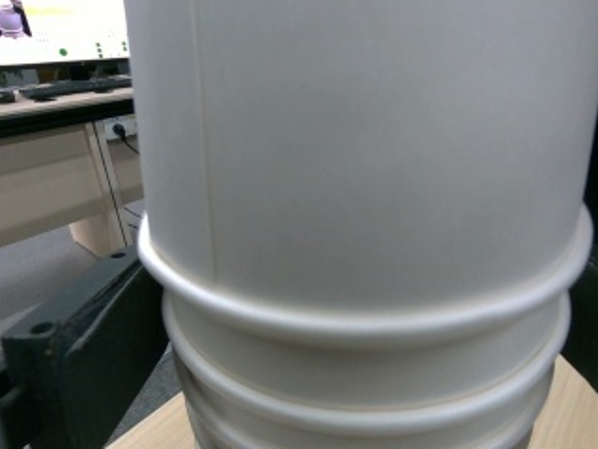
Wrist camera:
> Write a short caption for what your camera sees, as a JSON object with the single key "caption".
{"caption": "Close-up of pale, ridged, nested cups over a wooden surface, with a desk in the background"}
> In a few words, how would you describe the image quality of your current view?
Soft, slightly blurry and grainy
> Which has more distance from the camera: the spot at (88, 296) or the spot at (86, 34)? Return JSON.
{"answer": "spot at (86, 34)"}
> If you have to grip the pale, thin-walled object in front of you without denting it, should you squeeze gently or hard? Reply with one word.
Gently
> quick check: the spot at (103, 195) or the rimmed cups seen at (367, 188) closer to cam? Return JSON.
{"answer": "rimmed cups seen at (367, 188)"}
